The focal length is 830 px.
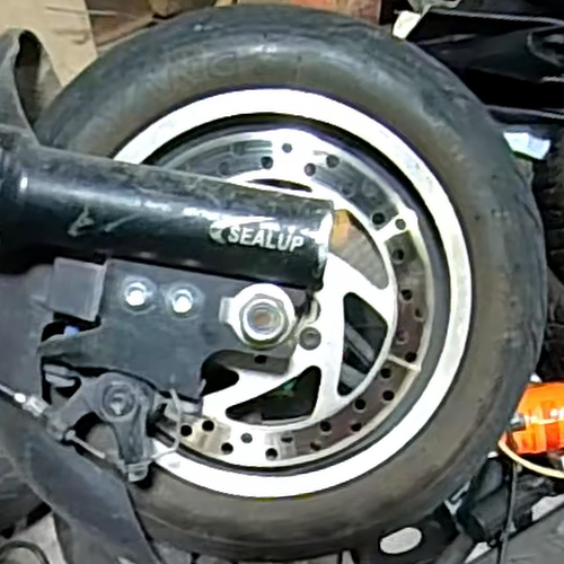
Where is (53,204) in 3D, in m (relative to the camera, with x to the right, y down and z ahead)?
(-0.078, -0.026, 0.288)

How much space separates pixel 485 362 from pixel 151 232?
0.517ft

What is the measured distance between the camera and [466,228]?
35.5 centimetres

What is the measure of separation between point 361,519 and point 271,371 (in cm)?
8.0

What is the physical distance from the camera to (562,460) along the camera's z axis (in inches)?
31.59

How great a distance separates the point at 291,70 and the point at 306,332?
10.8cm

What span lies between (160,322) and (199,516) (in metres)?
0.102

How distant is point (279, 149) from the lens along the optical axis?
1.108 feet

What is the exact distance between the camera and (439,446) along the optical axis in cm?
35.8

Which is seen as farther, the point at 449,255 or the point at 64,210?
the point at 449,255

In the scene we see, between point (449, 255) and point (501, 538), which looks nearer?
point (449, 255)

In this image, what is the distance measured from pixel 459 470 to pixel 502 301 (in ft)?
0.253

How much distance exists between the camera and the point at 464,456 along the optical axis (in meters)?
0.358

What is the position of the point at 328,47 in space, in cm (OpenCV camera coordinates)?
(1.9, -9.5, 34.4)

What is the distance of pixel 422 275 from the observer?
340 mm

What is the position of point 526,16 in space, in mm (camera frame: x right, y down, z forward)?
(223, -242, 763)

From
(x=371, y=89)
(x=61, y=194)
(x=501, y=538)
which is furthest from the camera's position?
(x=501, y=538)

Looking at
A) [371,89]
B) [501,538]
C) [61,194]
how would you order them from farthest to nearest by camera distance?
[501,538]
[371,89]
[61,194]

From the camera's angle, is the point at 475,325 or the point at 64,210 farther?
the point at 475,325

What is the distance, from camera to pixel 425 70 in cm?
35.0

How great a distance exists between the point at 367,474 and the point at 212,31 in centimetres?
20.0

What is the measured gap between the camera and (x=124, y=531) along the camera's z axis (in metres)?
0.346

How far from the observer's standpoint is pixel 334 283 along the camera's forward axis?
34.2 centimetres
